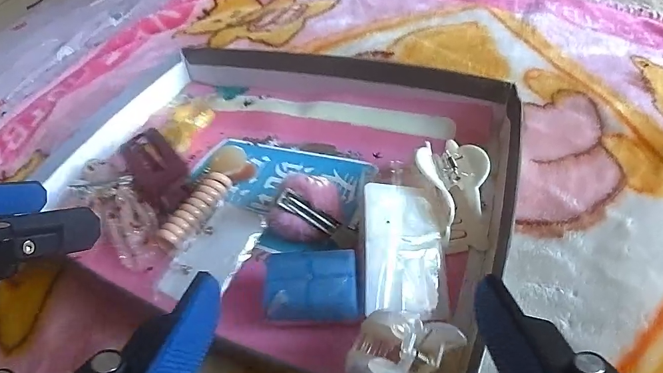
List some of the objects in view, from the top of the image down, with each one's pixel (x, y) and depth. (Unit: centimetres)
- blue card: [273, 164], 27.4 cm
- white hair claw clip: [456, 176], 20.7 cm
- pink fluffy hair tie: [323, 194], 21.1 cm
- white plastic packet: [402, 237], 19.4 cm
- blue tissue pack: [321, 286], 17.5 cm

